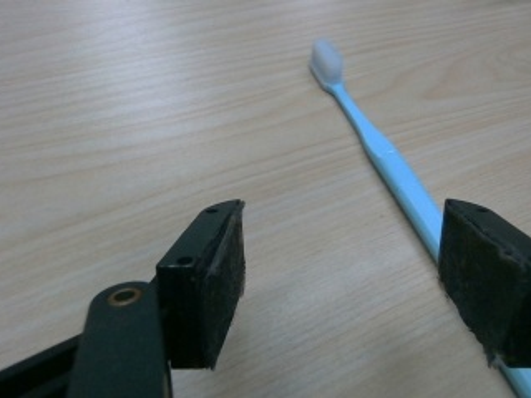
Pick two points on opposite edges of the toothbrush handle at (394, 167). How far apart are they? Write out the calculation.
Actual span ≈ 1.2 cm
Edge pixels: (382, 175), (405, 161)
Apparent span = √((405 − 382)² + (175 − 161)²) = 27 px
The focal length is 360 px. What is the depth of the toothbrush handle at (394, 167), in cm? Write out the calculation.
Distance from the camera = focal length × actual span / apparent span = 360 × 1.2 / 27 = 16.0 cm
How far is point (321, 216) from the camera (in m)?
0.143
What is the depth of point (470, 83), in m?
0.214
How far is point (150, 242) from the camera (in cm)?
12.7
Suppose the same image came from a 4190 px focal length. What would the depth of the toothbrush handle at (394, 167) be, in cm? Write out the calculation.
Distance from the camera = focal length × actual span / apparent span = 4190 × 1.2 / 27 = 186.2 cm
